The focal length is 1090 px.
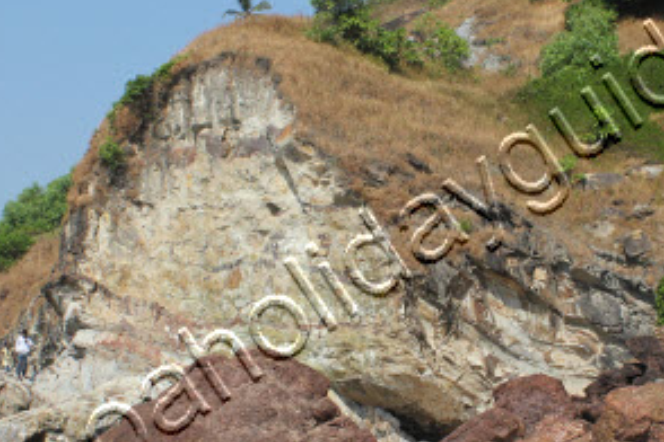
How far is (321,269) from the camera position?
23.5m

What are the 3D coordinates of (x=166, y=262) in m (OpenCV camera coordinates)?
(-3.79, 0.97, 25.39)

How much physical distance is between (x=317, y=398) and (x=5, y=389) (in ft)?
53.6

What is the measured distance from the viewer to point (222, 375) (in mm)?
13057

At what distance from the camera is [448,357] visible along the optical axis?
2204 cm

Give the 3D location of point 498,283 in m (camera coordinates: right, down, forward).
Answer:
(3.56, 1.33, 23.24)

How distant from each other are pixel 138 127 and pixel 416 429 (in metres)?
10.8

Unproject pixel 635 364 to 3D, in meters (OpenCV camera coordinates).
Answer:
(5.98, 2.82, 21.13)

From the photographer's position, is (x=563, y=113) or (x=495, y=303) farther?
(x=563, y=113)

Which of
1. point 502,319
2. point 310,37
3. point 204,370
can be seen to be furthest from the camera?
point 310,37

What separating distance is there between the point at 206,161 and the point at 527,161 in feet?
28.6

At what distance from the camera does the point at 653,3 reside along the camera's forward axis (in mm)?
40808

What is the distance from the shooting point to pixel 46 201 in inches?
2135

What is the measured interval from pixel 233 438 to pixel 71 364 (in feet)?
44.7

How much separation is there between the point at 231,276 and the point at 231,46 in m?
6.58

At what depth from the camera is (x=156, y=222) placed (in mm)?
25974

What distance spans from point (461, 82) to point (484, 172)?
1137cm

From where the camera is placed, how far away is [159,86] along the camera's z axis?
27931 mm

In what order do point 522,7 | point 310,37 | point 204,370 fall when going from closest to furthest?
point 204,370, point 310,37, point 522,7

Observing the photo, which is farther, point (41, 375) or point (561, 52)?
point (561, 52)

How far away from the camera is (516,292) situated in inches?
916

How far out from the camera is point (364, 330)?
21695 mm

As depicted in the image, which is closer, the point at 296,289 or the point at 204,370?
the point at 204,370
